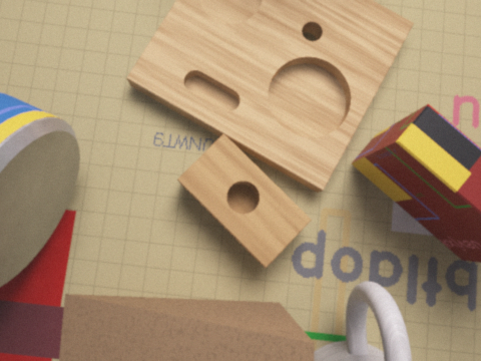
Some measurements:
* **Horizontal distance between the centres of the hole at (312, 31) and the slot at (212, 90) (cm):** 6.6
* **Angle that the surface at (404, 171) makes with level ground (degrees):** 90
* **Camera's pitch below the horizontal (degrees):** 82
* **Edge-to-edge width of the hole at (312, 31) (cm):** 1.2
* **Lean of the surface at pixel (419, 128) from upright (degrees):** 90
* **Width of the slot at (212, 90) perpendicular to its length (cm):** 1.3
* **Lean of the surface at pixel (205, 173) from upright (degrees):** 90
